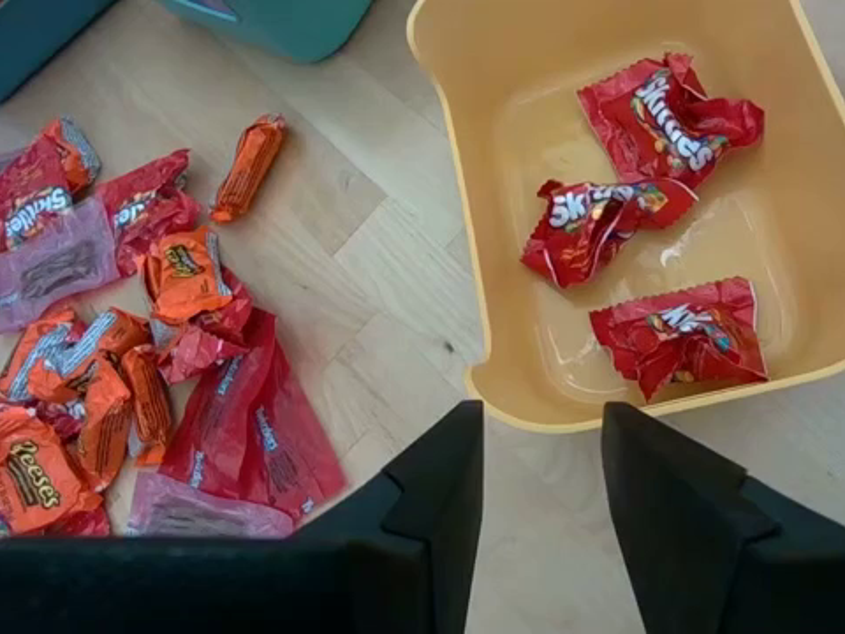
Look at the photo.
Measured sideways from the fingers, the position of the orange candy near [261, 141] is 15.1 centimeters to the left.
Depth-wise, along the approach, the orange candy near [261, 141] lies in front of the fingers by 26.0 centimeters.
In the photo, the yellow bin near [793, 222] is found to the right of the gripper.
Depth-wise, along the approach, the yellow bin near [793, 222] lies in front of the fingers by 13.9 centimeters.
